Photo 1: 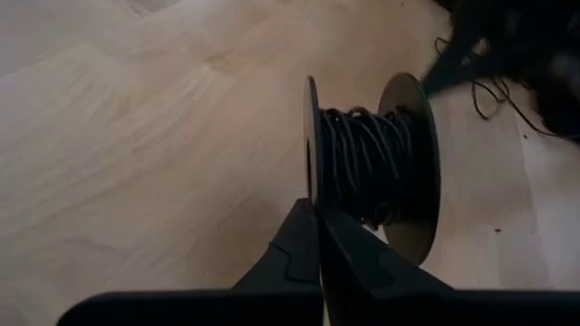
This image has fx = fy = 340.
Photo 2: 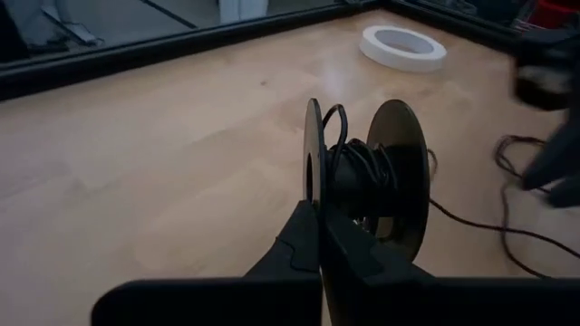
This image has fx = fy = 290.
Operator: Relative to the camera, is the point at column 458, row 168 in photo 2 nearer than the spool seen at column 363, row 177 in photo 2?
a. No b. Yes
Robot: a
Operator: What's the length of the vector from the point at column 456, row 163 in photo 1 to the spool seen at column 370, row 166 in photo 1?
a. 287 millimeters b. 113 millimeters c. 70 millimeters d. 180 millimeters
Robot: d
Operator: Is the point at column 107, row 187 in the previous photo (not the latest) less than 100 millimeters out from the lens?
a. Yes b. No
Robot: b
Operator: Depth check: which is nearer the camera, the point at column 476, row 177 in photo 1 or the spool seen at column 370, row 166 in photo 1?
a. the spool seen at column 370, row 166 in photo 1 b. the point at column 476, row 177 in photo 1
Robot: a
